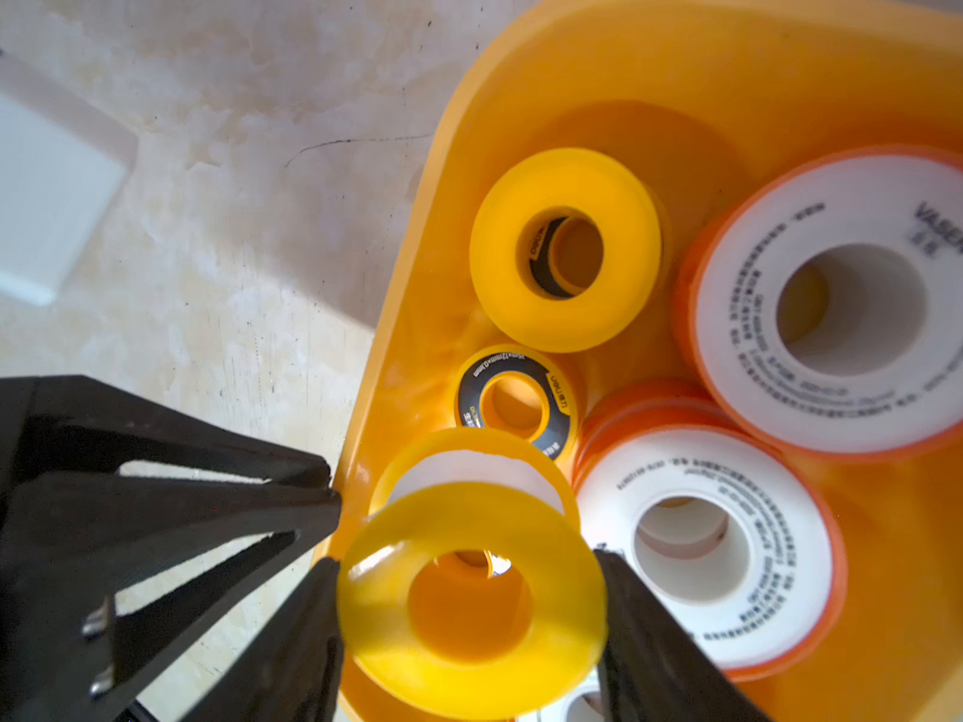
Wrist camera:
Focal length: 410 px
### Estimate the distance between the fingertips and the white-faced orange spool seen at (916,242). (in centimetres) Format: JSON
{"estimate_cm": 13.2}

